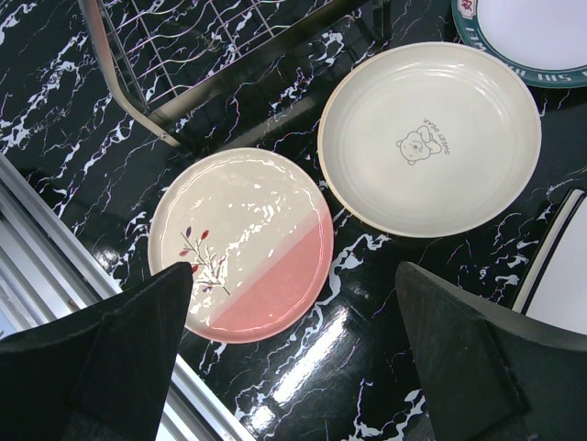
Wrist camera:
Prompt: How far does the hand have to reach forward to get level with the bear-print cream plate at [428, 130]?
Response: I'd say 22.3 cm.

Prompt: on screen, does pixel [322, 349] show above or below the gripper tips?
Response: Pixel [322, 349] appears below the gripper tips in the 2D image.

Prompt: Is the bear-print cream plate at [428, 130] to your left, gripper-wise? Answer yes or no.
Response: No.

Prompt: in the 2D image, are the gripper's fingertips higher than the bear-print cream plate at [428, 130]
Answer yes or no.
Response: No.

